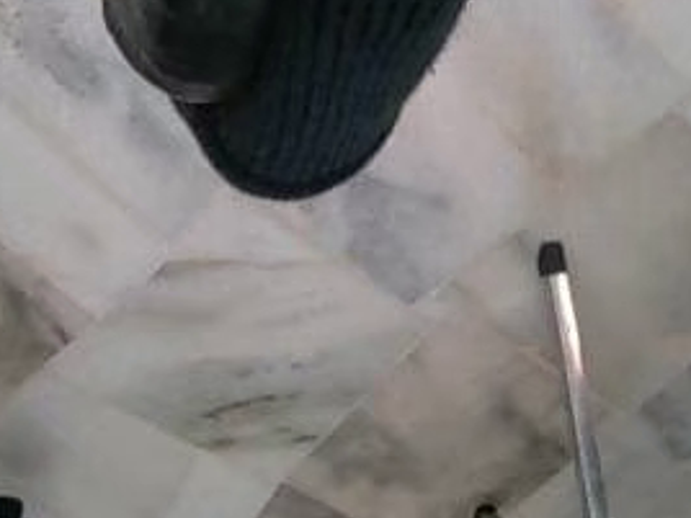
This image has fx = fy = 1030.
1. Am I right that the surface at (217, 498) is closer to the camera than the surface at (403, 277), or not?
No.
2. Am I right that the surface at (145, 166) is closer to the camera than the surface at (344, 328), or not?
Yes.
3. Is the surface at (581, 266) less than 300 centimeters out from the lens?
Yes.
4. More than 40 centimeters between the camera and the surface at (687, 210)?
Yes.
